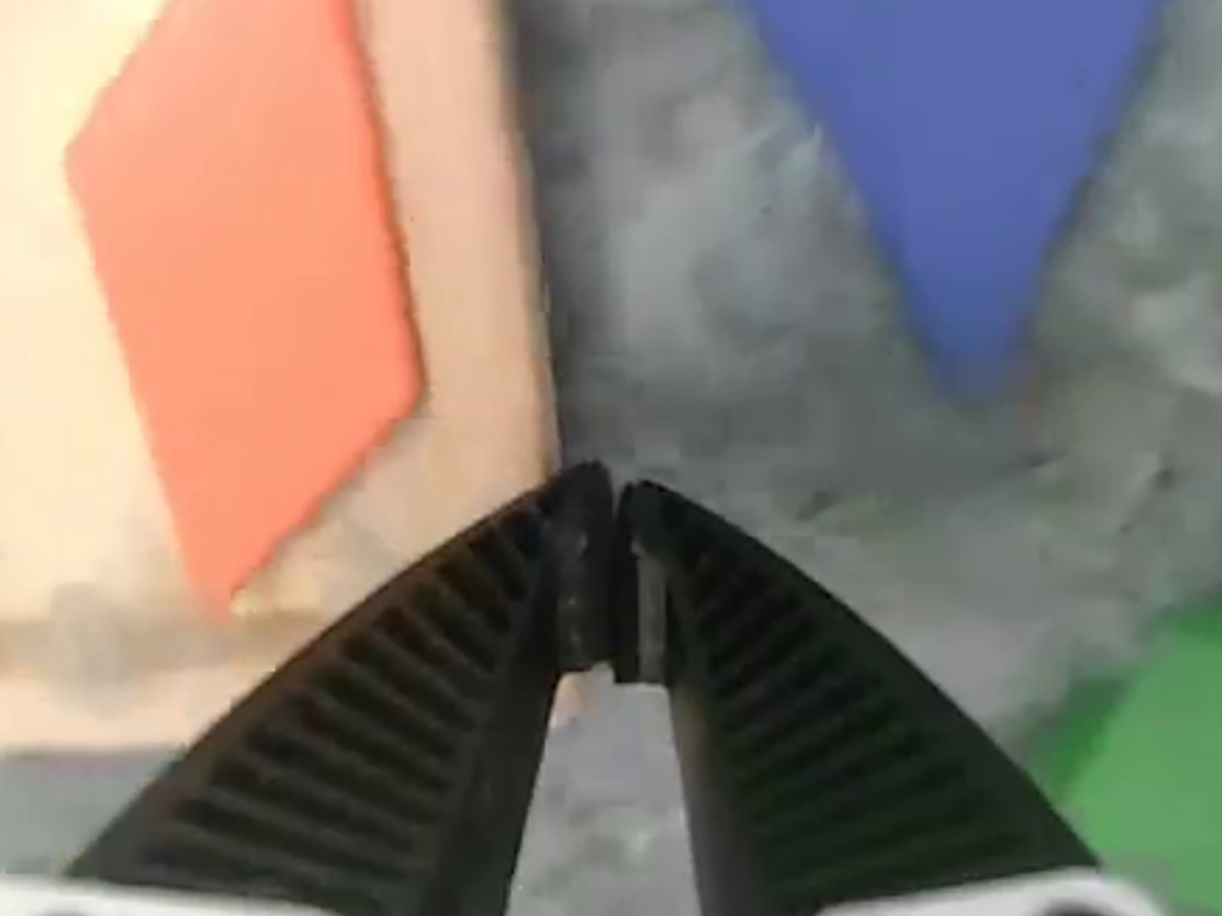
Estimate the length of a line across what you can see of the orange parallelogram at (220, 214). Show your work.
Real size ≈ 2.9 cm
Edge pixels: (87, 239), (385, 184)
Size in pixels = sqrt((385 - 87)^2 + (239 - 184)^2) = 303 px
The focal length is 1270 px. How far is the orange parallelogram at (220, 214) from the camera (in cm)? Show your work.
Distance = focal length * real size / size in pixels = 1270 * 2.9 / 303 = 12.2 cm
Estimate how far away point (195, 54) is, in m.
0.11
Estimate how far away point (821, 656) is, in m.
0.10
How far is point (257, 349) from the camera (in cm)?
12.1
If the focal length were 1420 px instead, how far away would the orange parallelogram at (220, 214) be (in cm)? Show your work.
Distance = focal length * real size / size in pixels = 1420 * 2.9 / 303 = 13.6 cm
